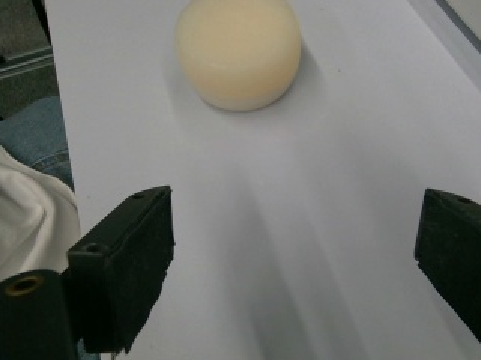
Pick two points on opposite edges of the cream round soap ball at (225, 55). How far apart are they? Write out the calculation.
Actual span ≈ 6.0 cm
Edges: (178, 55), (299, 55)
Apparent span = 299 - 178 = 121 px
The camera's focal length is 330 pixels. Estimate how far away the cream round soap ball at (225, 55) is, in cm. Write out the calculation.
Depth = focal length * actual span / apparent span = 330 * 6.0 / 121 = 16.4 cm
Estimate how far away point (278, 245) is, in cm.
15.3
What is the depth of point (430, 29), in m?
0.198
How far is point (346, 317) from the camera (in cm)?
13.8
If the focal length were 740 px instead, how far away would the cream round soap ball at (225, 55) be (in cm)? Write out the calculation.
Depth = focal length * actual span / apparent span = 740 * 6.0 / 121 = 36.7 cm
